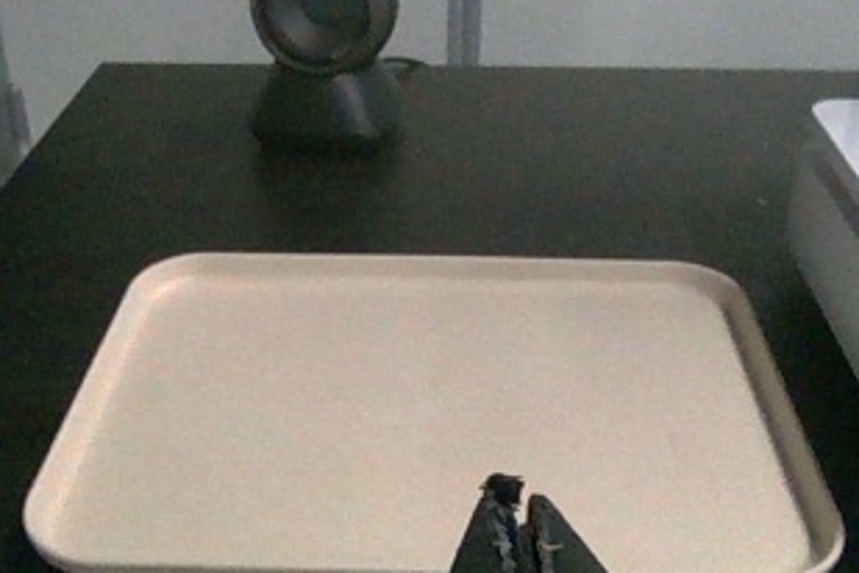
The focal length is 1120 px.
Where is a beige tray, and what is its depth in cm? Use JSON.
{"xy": [282, 415], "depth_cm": 47.9}
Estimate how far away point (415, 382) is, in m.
0.498
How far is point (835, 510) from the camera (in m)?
0.407
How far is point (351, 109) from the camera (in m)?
0.698
